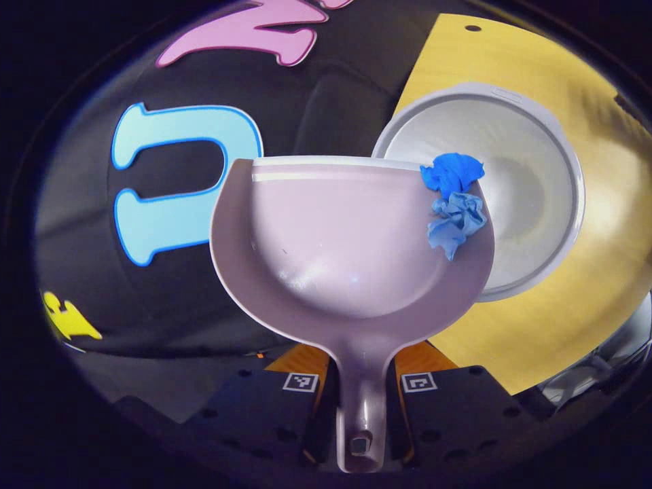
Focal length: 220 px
- What's the spatial distance between pixel (361, 321) and the dustpan at (339, 251)?
- 5.9 cm
- Tell me the distance from the camera to pixel (473, 347).
- 30.3 cm
- If you stretched a string from pixel (348, 185) straight to pixel (305, 173), how long would it be?
- 3.6 cm
- Taking depth into account, what's the distance between pixel (330, 246) and pixel (473, 347)?
- 38.2 cm
- What's the range from the camera to pixel (305, 173)?
- 16.4 cm
- Looking at this photo, what's the depth of pixel (398, 379)?
- 7.1 cm
